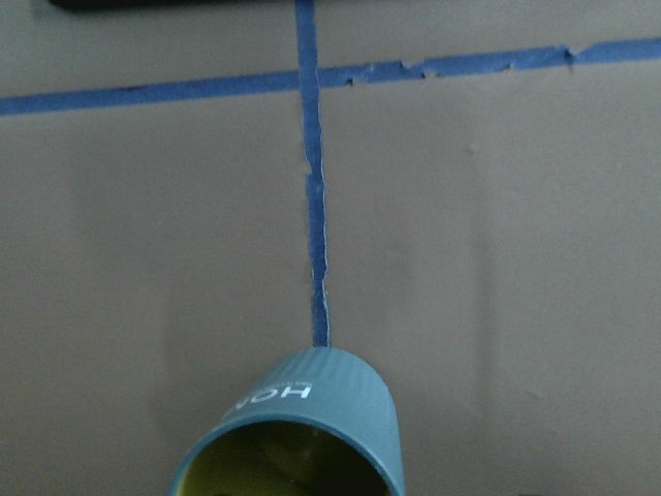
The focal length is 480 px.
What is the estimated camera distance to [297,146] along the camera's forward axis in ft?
0.797

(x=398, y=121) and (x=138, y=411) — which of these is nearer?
(x=398, y=121)

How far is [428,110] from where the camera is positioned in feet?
0.774

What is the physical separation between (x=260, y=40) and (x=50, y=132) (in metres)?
0.124

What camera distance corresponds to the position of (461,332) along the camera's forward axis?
0.788ft

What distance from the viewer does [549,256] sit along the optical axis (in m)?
0.234

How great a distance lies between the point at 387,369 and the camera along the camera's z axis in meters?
0.245

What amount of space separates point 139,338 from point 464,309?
171mm

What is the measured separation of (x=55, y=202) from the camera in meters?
0.257

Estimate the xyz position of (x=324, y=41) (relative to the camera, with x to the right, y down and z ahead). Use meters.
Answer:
(-0.004, -0.102, 0.239)

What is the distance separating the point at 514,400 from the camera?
239 mm

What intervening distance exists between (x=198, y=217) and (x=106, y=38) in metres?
0.106

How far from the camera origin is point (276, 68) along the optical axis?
9.53 inches

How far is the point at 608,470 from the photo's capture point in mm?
237

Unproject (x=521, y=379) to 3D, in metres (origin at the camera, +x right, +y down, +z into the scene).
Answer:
(0.095, 0.067, 0.239)

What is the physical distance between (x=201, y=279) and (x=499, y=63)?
18.5 cm

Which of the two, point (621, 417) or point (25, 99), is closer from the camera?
point (621, 417)

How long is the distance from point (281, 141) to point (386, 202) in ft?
0.204

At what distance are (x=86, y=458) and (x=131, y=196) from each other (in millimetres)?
147

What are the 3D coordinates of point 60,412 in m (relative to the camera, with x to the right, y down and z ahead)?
(-0.150, 0.092, 0.263)
